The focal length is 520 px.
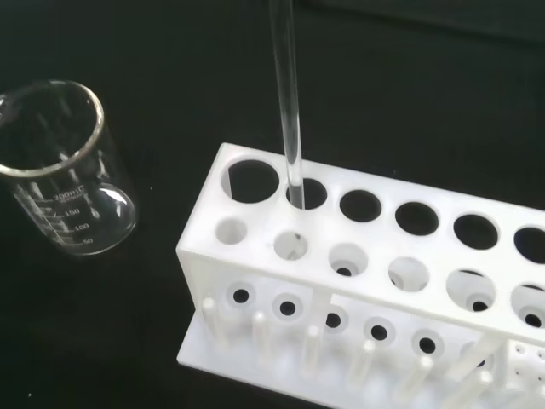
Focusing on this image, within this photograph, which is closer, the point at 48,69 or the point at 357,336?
the point at 357,336

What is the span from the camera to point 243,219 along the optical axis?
26.0 centimetres

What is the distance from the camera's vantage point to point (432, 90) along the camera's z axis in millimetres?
424

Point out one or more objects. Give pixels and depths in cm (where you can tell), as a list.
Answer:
- white test tube rack (374, 281): 24.1 cm
- empty glass beaker (60, 170)
- clear glass rod (288, 103)

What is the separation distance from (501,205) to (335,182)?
0.273 ft

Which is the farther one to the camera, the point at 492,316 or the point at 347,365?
the point at 347,365

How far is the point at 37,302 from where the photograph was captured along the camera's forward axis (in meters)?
0.33

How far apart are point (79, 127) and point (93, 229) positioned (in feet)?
0.21

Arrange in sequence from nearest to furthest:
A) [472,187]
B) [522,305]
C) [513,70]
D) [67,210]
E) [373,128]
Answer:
[67,210]
[522,305]
[472,187]
[373,128]
[513,70]

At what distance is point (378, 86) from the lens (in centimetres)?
42.6

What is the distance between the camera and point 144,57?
445 millimetres

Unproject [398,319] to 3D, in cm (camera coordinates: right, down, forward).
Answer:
(7.4, 7.0, 31.6)

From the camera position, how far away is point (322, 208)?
26.3 centimetres

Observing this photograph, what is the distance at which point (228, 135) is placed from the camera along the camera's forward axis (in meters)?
0.40

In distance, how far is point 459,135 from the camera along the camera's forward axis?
0.40 m

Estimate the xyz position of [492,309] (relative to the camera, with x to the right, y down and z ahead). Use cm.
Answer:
(9.7, 4.7, 23.3)

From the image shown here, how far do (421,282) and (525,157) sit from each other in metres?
0.19

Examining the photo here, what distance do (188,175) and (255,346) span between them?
0.449 feet
